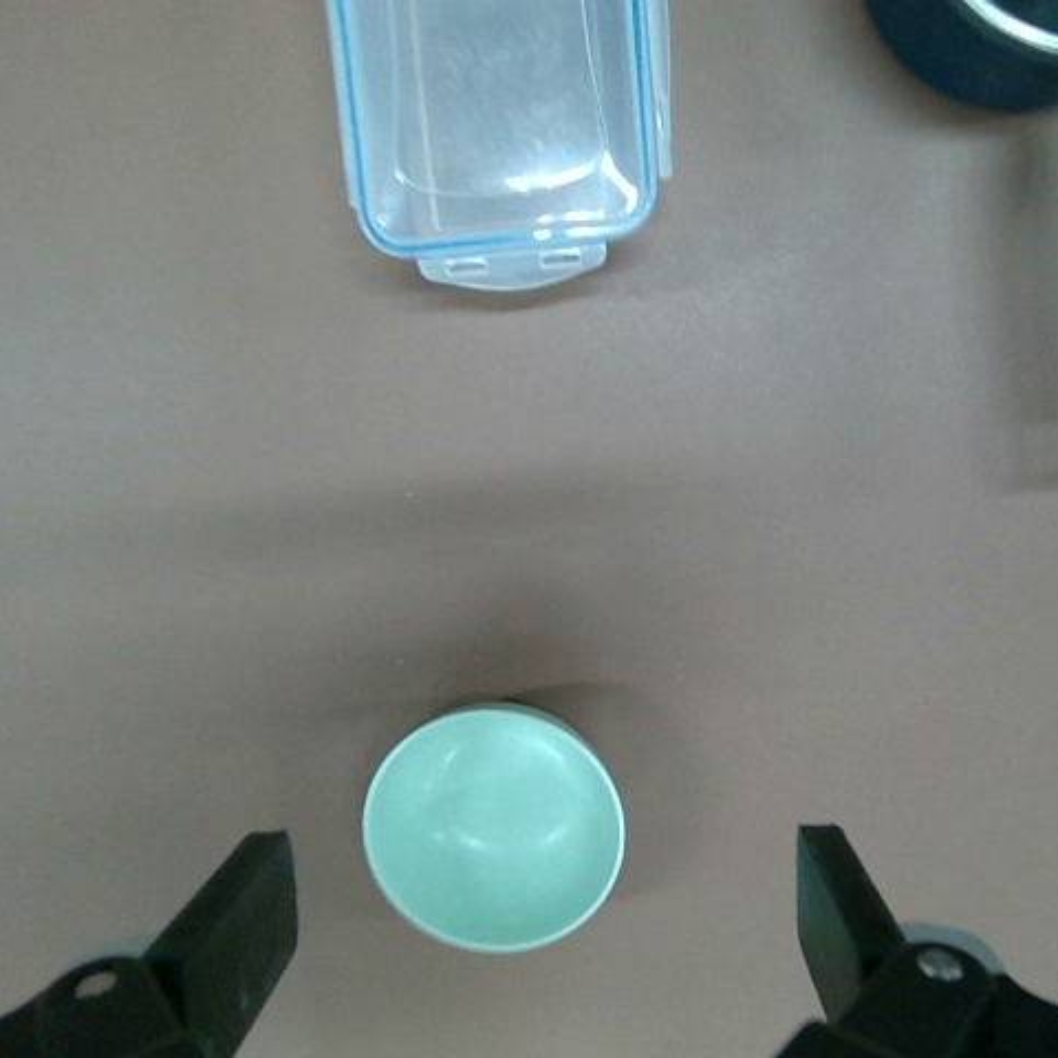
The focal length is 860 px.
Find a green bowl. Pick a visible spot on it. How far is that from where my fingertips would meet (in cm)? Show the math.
Where the fingertips would meet: at (546, 843), depth ≈ 16.4 cm
Green bowl: at (492, 827), depth ≈ 47.7 cm
Forward = object depth − fingertip depth = 47.7 − 16.4 = 31.3 cm
Right of the fingertips ≈ -5.1 cm
Down from the fingertips ≈ 10.6 cm
Total distance = √(forward² + right² + down²) = √(31.3² + (-5.1)² + 10.6²) = 33.4 cm
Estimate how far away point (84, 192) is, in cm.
42.9
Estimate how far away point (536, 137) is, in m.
0.371
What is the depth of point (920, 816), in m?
0.474
